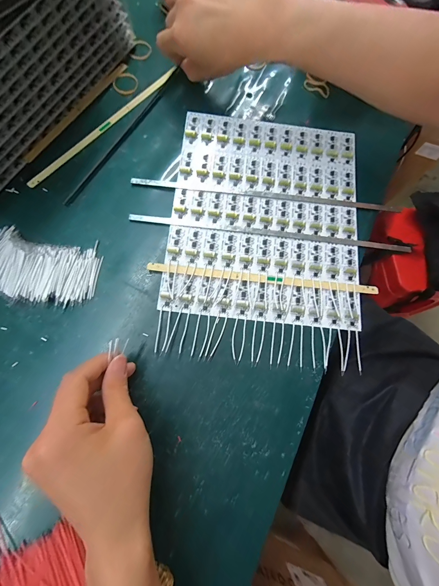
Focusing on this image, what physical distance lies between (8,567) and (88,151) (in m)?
0.37

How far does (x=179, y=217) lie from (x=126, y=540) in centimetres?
25.0

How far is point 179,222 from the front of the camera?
0.26m

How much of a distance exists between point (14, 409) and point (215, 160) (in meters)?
0.31

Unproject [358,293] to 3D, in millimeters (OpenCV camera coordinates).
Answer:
(139, 1, 255)

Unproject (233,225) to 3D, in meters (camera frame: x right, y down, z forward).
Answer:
(0.015, -0.071, 0.267)

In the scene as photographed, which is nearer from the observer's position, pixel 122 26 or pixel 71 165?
pixel 71 165

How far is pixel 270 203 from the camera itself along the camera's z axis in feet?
0.90

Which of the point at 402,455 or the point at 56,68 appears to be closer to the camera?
the point at 402,455

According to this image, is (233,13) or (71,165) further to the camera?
(71,165)

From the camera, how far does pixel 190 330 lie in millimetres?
239

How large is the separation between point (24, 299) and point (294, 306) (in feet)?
0.82

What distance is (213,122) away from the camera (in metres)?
0.29

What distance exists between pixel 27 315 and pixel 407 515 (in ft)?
1.16

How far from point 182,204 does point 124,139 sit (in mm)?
107

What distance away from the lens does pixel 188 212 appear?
0.874 feet

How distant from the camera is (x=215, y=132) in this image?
0.941ft

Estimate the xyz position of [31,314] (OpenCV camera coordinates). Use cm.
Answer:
(-17.4, 2.0, 23.5)

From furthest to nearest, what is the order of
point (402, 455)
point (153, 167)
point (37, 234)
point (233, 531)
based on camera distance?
1. point (153, 167)
2. point (37, 234)
3. point (402, 455)
4. point (233, 531)

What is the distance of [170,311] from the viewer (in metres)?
0.24

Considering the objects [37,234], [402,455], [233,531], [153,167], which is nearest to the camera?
[233,531]

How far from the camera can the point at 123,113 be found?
29.4cm

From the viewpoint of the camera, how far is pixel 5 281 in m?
0.23
